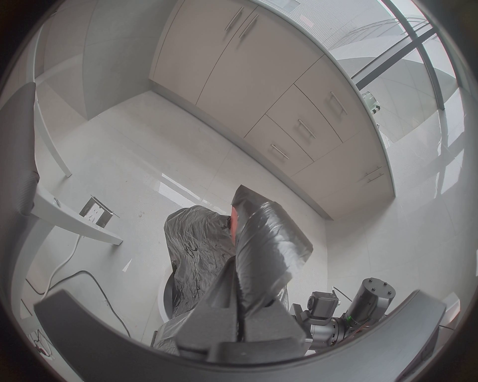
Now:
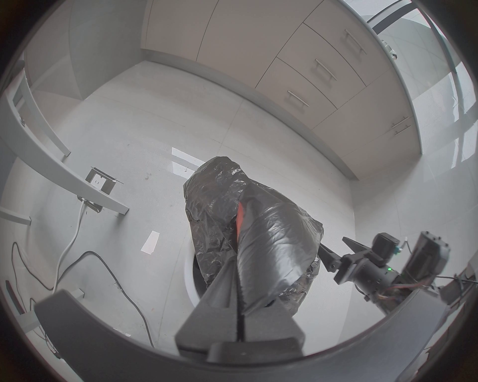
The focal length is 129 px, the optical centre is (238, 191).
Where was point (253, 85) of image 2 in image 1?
[242, 135]
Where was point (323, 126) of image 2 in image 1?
[300, 175]
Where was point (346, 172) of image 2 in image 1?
[322, 213]
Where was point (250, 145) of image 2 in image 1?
[232, 192]
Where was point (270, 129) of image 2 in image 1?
[253, 176]
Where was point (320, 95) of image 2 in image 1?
[300, 150]
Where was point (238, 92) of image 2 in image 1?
[229, 138]
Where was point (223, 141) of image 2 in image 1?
[209, 187]
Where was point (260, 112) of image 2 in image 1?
[245, 158]
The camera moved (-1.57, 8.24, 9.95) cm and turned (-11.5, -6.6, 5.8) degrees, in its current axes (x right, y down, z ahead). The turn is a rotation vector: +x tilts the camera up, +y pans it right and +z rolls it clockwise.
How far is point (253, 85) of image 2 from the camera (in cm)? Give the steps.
In image 1: (242, 135)
Lens distortion: too large to triangulate
Depth by eye ≈ 59.7 cm
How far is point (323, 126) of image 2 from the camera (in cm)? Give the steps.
In image 1: (300, 175)
Lens distortion: too large to triangulate
Depth by eye ≈ 68.7 cm
